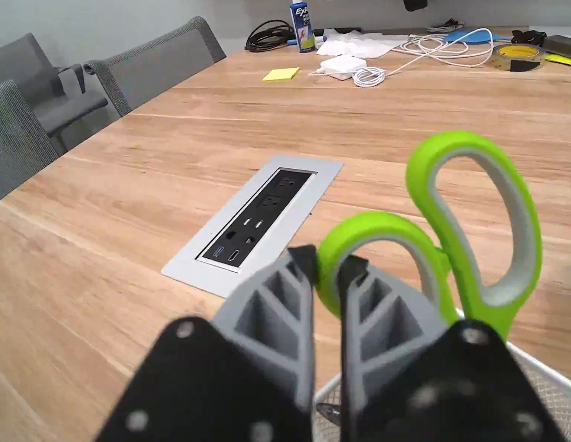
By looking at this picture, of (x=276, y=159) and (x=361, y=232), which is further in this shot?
(x=276, y=159)

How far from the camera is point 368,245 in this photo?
14.91 inches

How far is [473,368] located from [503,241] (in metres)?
0.326

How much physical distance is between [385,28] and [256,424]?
3.962ft

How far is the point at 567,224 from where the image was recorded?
0.325 m

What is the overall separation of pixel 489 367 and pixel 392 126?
1.772 ft

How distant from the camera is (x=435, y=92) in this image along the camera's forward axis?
24.42 inches

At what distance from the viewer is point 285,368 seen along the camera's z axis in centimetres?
7.5

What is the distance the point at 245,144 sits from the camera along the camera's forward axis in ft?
2.014

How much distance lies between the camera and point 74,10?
5.462ft

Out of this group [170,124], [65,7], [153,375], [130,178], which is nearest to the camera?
[153,375]

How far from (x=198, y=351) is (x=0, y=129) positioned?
37.03 inches

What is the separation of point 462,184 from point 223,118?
499 millimetres

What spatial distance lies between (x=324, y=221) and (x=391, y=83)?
0.422m

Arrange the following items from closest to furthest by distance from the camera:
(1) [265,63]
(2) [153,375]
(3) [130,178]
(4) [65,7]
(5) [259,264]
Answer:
(2) [153,375], (5) [259,264], (3) [130,178], (1) [265,63], (4) [65,7]

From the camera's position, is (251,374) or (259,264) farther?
(259,264)

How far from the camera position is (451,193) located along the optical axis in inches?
15.92

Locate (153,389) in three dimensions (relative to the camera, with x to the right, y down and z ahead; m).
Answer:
(-0.024, 0.031, 0.068)

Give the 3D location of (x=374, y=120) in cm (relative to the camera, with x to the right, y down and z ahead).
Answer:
(14.9, -16.6, 58.4)

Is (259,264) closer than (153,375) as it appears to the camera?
No

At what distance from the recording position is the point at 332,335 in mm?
313

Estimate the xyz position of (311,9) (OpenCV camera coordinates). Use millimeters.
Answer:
(77, -708, 1117)

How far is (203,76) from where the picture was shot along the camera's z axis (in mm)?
1005
